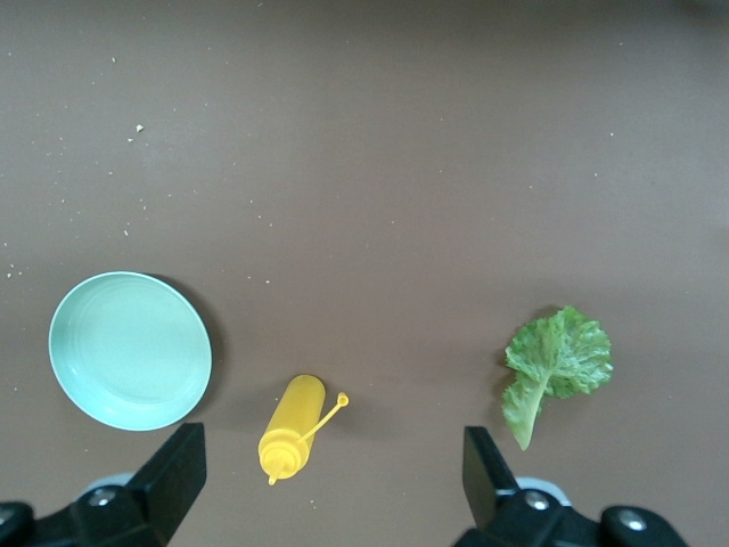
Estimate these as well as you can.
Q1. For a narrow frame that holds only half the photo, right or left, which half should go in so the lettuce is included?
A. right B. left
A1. A.

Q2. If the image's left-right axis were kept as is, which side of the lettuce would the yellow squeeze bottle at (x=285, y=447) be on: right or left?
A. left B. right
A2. A.

